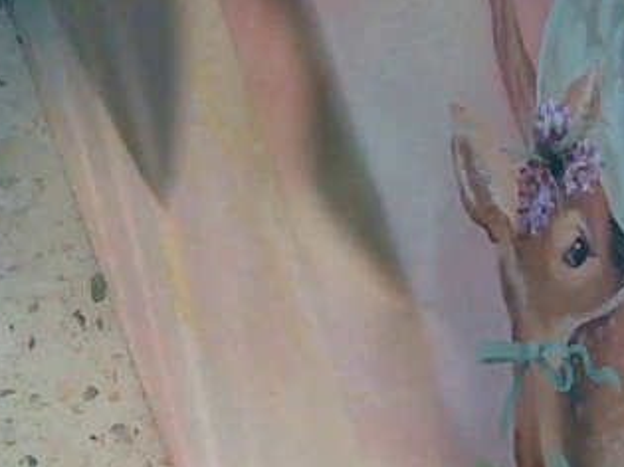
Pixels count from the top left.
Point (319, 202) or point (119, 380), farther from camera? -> point (119, 380)
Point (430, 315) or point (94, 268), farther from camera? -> point (94, 268)
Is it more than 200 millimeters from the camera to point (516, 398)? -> no
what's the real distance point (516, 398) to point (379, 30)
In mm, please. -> 44 millimeters
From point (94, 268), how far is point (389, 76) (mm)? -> 85 millimeters
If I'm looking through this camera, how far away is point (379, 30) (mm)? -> 81 millimeters
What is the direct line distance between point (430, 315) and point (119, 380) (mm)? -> 85 millimeters
